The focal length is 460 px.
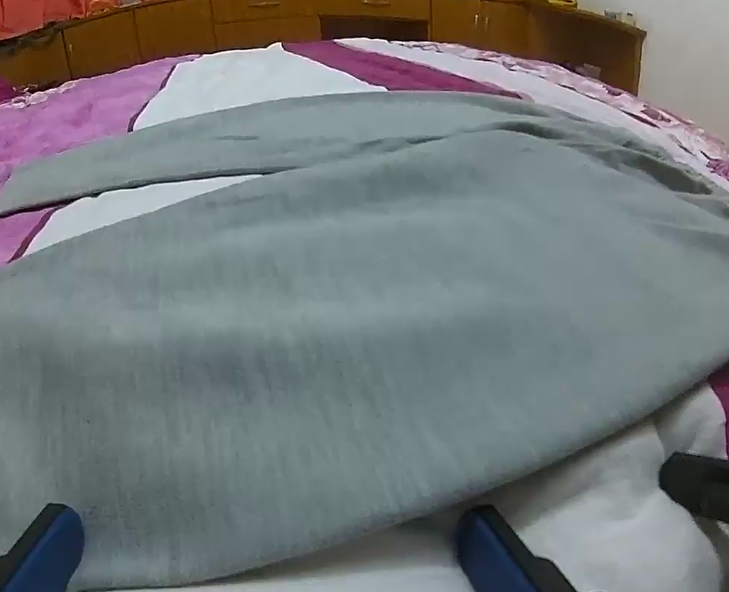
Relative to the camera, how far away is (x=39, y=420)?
0.10 meters

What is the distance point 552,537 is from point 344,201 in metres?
0.15

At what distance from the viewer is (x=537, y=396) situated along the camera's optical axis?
0.384 ft

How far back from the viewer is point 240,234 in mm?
173

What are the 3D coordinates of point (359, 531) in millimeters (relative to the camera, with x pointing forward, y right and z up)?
(88, 1, -50)

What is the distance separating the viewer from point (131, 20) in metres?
1.81

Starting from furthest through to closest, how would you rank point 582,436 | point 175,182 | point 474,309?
point 175,182
point 474,309
point 582,436

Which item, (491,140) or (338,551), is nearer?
(338,551)

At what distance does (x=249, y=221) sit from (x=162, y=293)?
0.171 feet

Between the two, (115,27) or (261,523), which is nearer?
(261,523)

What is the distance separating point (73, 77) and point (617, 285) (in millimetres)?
2586

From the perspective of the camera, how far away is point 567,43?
2014 mm

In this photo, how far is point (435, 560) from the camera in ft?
0.30

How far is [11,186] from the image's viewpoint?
30.4 cm

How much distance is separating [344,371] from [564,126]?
0.30 m

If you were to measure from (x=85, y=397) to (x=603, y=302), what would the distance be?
175 mm

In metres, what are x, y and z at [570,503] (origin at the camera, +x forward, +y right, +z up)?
(0.099, 0.056, -0.049)

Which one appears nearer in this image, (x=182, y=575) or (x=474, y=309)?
(x=182, y=575)

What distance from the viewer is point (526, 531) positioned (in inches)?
3.75

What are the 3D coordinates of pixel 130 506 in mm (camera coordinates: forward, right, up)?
(85, -53, -48)

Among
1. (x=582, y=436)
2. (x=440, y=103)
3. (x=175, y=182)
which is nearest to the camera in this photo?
(x=582, y=436)

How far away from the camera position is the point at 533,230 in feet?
0.61
